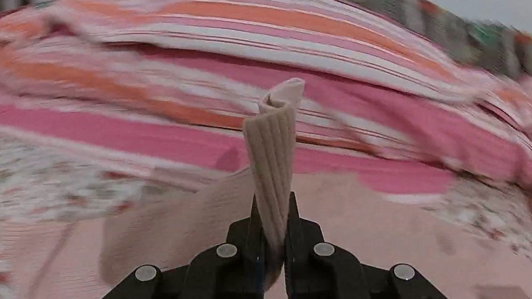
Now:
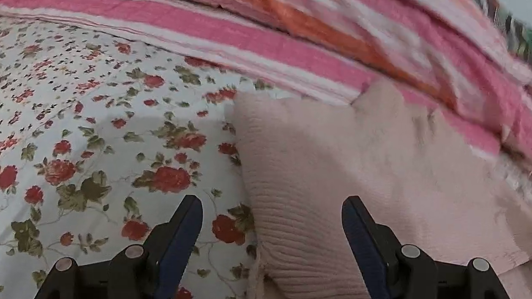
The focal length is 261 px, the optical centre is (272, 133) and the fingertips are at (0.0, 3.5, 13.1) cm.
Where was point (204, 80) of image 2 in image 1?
[113, 194]
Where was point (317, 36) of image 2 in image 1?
[212, 122]
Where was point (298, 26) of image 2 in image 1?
[191, 117]
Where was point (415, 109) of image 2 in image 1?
[310, 179]
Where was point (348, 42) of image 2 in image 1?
[237, 121]
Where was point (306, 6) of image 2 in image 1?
[190, 100]
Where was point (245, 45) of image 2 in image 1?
[153, 149]
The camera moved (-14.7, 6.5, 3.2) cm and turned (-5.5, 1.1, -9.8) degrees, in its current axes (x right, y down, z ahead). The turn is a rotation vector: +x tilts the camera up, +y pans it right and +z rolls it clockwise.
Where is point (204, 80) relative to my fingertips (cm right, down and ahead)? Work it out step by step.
Same point in image 1: (113, 194)
Lens distortion: too large to triangulate
Depth by eye ≈ 24.1 cm
Right of the camera ≈ -6.6 cm
Down from the camera ≈ -5.1 cm
From the fingertips = (right, down, depth) - fingertips = (-6.6, -5.1, 24.1) - (0.0, 3.5, 13.1) = (-6.6, -8.6, 11.0) cm
Would closing now pinch that exact spot? no
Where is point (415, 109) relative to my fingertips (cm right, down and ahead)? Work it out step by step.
Same point in image 1: (310, 179)
Lens distortion: too large to triangulate
Depth by eye ≈ 29.9 cm
Right of the camera ≈ 18.4 cm
Down from the camera ≈ -3.2 cm
From the fingertips = (right, down, depth) - fingertips = (18.4, -3.2, 29.9) - (0.0, 3.5, 13.1) = (18.4, -6.7, 16.8) cm
Would closing now pinch that exact spot? no
